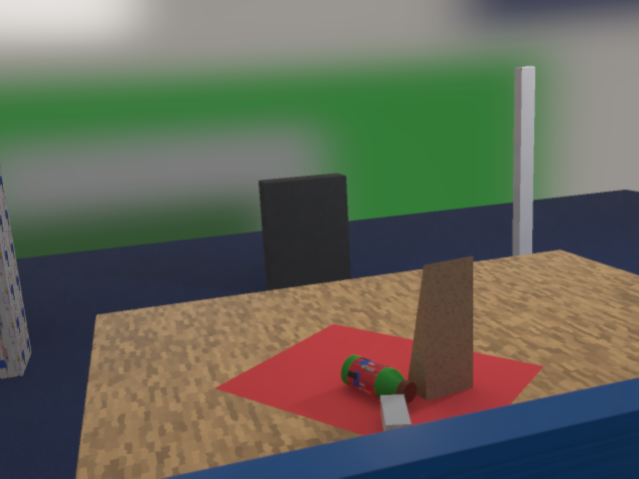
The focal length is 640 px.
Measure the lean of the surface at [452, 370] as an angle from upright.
0°

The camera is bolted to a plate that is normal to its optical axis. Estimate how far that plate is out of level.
77°

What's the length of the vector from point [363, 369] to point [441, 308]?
6 in

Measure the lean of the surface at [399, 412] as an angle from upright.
90°

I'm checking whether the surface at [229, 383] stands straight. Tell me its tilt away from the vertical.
90°

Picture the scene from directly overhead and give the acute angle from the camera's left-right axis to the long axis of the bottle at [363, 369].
48°

